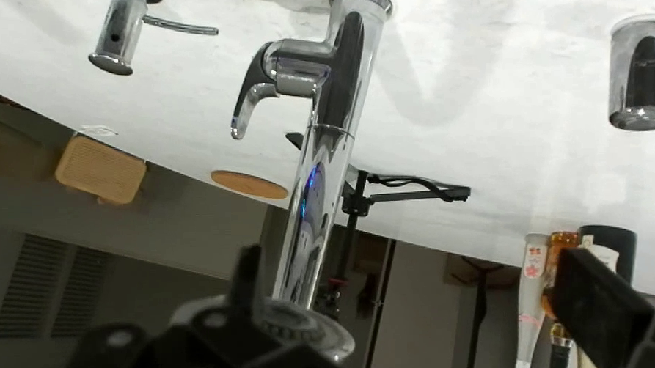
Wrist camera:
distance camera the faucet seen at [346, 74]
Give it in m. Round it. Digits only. 0.4
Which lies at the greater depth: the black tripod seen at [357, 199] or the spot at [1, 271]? spot at [1, 271]
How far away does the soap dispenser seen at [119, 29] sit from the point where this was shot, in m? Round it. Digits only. 0.5
